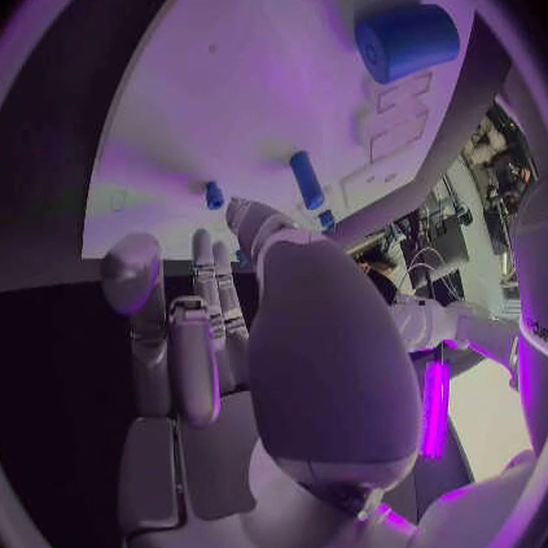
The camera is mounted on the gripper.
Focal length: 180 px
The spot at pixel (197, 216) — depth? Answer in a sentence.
The spot at pixel (197, 216) appears at a camera distance of 15.9 cm.
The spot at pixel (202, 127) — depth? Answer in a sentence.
The spot at pixel (202, 127) appears at a camera distance of 8.3 cm.
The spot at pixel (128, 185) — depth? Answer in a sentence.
The spot at pixel (128, 185) appears at a camera distance of 8.7 cm.
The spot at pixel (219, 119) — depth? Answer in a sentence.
The spot at pixel (219, 119) appears at a camera distance of 8.5 cm.
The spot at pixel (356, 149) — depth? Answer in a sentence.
The spot at pixel (356, 149) appears at a camera distance of 15.9 cm.
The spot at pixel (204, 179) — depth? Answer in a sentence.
The spot at pixel (204, 179) appears at a camera distance of 11.8 cm.
